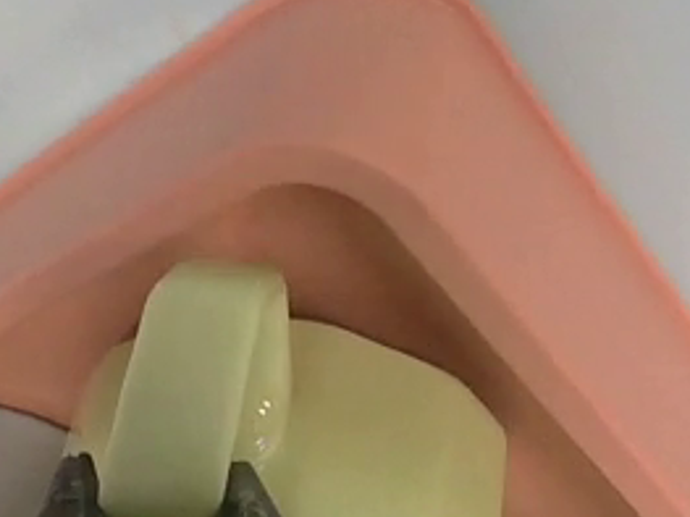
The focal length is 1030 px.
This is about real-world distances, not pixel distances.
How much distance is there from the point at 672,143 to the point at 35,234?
0.341ft

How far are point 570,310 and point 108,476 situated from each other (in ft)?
0.239

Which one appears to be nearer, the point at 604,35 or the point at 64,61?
the point at 604,35

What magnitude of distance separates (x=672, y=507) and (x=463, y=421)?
0.122ft

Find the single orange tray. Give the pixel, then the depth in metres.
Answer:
(570, 310), 0.155 metres

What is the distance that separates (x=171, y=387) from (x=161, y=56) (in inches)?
2.75

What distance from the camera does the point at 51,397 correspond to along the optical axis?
0.222m

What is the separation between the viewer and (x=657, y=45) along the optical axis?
156mm

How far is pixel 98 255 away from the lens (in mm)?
158

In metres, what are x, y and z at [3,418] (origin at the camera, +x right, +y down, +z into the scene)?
(-0.078, 0.036, 0.225)

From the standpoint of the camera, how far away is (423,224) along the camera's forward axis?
13.7 centimetres

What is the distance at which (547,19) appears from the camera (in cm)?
15.6

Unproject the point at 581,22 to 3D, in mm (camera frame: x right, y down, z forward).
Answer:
(33, -33, 156)

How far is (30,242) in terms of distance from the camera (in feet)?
0.572

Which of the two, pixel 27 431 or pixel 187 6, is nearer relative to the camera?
pixel 187 6

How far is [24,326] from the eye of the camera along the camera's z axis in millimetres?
212

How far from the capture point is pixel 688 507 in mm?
167

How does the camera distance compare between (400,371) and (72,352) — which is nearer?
(400,371)
